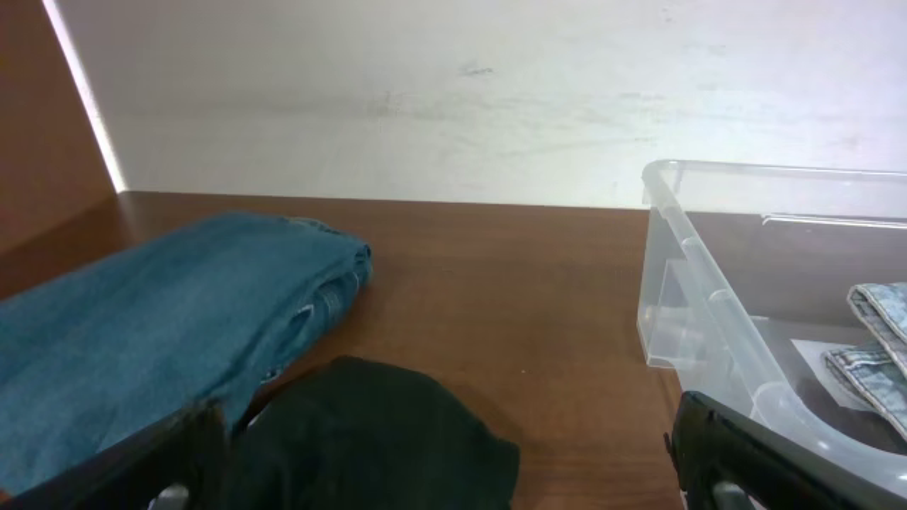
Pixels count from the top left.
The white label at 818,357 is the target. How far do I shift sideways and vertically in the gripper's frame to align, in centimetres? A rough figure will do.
The in-plane displacement from the gripper axis to the white label at 818,357 amounts to 28 centimetres right and 15 centimetres down.

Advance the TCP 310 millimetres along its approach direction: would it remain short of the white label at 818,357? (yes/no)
No.

